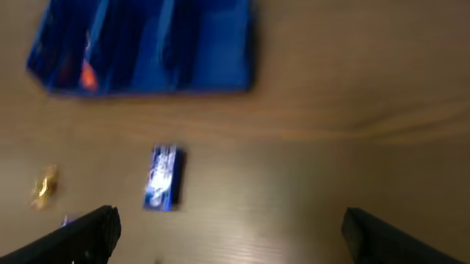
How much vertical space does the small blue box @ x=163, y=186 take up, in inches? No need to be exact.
1 inch
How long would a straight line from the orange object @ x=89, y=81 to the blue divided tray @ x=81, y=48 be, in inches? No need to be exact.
3 inches
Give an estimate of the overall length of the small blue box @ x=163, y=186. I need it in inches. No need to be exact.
3 inches
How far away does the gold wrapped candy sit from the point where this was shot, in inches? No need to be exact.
13 inches
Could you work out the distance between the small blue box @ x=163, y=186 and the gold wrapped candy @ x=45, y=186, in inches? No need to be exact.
8 inches
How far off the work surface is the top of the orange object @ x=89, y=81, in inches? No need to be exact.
3 inches
